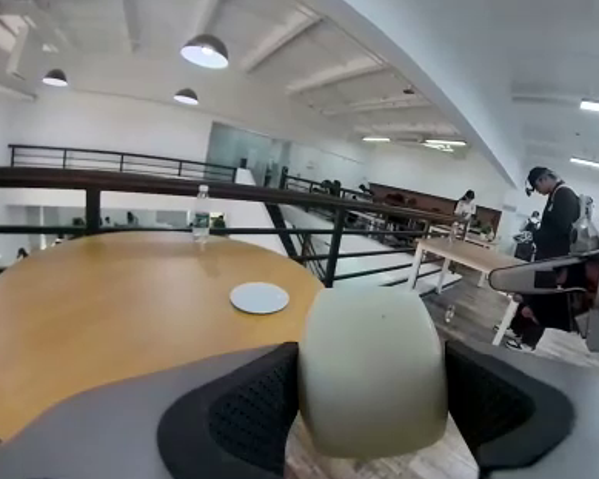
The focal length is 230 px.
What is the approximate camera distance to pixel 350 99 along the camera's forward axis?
612.6 centimetres

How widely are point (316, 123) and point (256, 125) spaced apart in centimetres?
217.0

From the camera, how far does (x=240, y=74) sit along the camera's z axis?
6.023 m

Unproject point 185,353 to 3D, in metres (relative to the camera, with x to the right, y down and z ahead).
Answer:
(-0.227, 0.216, 0.431)

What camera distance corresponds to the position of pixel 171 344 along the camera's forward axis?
447 mm

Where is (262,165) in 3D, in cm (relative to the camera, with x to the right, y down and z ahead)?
(-129.0, -243.4, 773.4)

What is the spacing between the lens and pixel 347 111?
666.5 cm

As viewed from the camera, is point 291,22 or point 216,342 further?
point 291,22

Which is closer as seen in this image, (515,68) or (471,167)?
(515,68)

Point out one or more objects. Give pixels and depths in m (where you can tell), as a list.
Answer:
- white round coaster [259,298]: 0.648 m
- person [552,242]
- round wooden table [79,314]

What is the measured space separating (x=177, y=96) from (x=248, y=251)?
220.24 inches

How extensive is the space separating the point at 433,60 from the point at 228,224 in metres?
6.047

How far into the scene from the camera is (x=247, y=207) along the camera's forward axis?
19.872 feet

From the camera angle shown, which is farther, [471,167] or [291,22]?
[471,167]

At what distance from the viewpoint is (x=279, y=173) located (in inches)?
316.18

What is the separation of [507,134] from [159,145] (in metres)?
8.257

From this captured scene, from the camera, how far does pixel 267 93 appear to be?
6.626m

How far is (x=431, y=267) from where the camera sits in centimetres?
286.4
